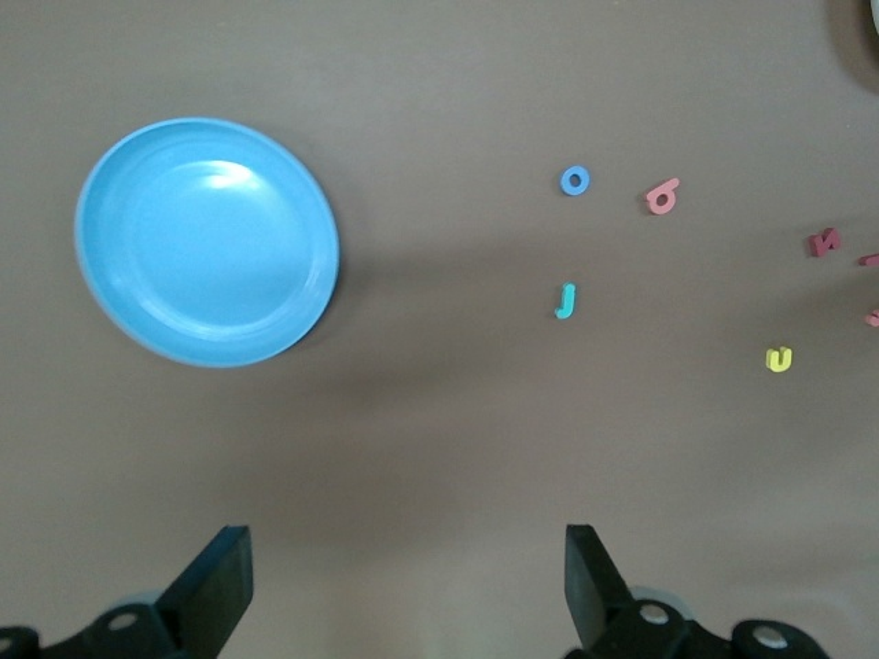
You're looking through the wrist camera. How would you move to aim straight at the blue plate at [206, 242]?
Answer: Shift it 185 mm left and 115 mm up.
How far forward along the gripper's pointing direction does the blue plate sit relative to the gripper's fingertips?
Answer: 283 mm along the approach axis.
